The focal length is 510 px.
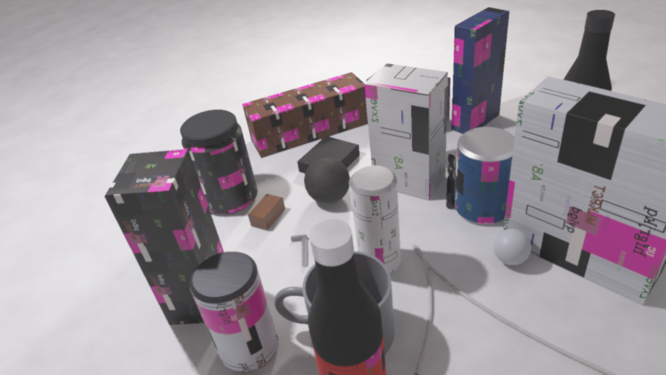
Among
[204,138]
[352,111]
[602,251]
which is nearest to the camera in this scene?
[602,251]

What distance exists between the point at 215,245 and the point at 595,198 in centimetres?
41.5

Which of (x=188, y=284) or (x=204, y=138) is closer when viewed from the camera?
(x=188, y=284)

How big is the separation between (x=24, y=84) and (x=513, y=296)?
3.987 ft

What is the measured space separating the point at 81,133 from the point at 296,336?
0.685 m

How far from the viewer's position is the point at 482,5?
4.233ft

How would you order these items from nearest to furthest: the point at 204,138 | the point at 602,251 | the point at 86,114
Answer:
the point at 602,251 < the point at 204,138 < the point at 86,114

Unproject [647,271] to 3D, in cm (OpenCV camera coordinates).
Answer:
(32.3, 8.7, 52.2)

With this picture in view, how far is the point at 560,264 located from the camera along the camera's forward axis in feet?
1.968

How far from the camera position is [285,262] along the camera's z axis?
26.03 inches

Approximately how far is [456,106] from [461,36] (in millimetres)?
117

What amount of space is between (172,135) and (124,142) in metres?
0.092

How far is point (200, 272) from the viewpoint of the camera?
0.493 metres

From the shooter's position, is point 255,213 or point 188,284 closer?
point 188,284

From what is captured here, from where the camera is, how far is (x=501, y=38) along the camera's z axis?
78.3 cm

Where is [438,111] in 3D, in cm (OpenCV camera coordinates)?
(13.9, -9.9, 66.8)

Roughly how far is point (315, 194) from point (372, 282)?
0.187 meters

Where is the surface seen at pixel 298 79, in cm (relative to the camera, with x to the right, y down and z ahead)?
(-7.3, -23.0, 108.0)

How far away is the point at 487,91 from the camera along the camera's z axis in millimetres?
818

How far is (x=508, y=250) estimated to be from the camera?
23.20 inches

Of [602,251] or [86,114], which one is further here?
[86,114]

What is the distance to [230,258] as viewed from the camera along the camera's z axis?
50.3 cm

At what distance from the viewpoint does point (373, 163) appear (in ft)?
2.420
